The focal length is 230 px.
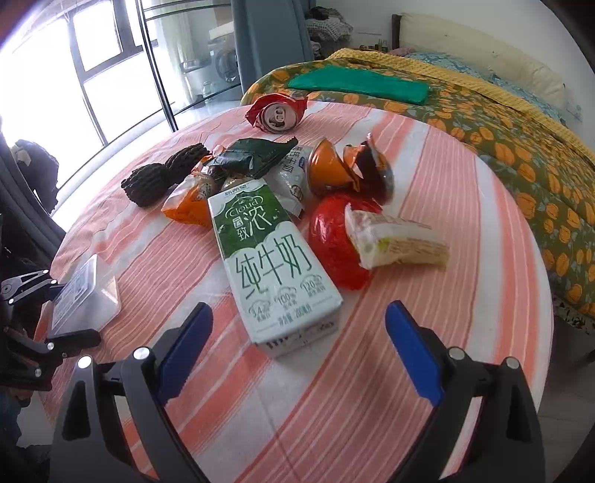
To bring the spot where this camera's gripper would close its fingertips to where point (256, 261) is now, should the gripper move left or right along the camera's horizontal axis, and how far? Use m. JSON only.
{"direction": "left", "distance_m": 0.024}

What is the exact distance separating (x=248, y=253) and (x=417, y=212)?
0.155 meters

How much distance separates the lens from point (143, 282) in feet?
0.551

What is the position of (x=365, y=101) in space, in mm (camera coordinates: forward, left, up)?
(390, -141, 300)

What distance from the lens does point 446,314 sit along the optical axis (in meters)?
0.129

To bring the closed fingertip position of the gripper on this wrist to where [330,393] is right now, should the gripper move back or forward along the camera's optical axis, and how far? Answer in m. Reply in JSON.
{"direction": "back", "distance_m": 0.020}

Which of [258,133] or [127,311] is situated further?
[258,133]

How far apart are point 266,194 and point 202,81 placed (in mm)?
2983

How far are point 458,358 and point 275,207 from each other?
131 millimetres

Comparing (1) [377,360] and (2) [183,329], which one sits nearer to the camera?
(2) [183,329]

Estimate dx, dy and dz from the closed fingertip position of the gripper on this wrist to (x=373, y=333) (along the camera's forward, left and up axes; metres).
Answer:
(0.001, -0.046, -0.018)

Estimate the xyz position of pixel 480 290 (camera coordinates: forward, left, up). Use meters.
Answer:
(0.133, -0.142, -0.035)

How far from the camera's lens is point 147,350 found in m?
0.066

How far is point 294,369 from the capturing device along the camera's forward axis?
0.121m

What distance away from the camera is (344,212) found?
142 mm

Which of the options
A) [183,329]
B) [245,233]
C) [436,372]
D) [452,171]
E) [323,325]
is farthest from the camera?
[452,171]

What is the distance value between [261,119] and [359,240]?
27.3 cm

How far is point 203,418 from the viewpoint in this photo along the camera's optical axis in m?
0.100

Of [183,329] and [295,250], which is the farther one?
[295,250]

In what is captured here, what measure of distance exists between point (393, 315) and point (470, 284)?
0.095m

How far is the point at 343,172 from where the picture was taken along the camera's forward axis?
0.508 feet

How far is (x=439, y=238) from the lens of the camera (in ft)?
0.456

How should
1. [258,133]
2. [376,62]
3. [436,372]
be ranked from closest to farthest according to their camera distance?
[436,372], [258,133], [376,62]

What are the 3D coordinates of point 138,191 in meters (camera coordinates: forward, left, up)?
(0.214, 0.184, 0.064)

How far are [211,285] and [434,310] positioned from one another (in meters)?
0.162

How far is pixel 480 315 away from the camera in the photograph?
122 millimetres

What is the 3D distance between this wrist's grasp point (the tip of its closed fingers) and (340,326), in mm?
30
